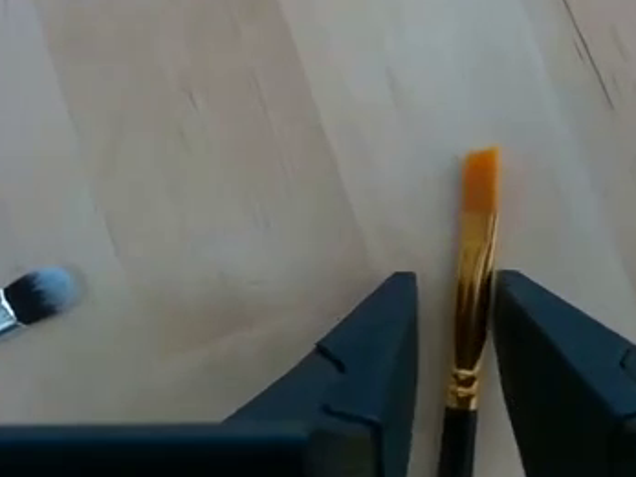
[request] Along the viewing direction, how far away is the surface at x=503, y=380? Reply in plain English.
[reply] From the viewpoint of this photo, the surface at x=503, y=380 is 9.7 cm away.
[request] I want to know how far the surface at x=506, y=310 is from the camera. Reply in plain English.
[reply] By my estimate, the surface at x=506, y=310 is 9.2 cm from the camera.
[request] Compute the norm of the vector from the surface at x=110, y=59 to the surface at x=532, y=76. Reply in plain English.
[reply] Going straight from the surface at x=110, y=59 to the surface at x=532, y=76 covers 7.6 cm.
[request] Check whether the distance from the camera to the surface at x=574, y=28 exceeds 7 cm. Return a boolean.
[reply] true
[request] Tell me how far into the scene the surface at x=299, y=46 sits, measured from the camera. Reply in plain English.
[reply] The estimated depth of the surface at x=299, y=46 from the camera is 10.8 cm.
